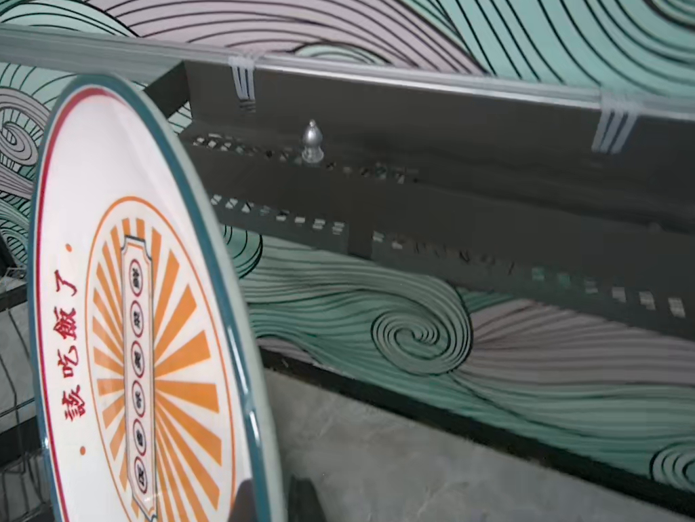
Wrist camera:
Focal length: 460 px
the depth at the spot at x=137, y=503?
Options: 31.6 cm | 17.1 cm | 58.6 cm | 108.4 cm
17.1 cm
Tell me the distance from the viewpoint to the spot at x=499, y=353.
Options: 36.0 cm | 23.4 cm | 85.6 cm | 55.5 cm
55.5 cm
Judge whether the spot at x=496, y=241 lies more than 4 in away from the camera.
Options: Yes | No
Yes
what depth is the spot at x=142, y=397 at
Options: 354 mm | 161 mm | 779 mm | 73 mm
161 mm
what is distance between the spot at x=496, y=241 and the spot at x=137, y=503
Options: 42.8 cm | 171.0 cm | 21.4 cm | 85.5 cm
21.4 cm
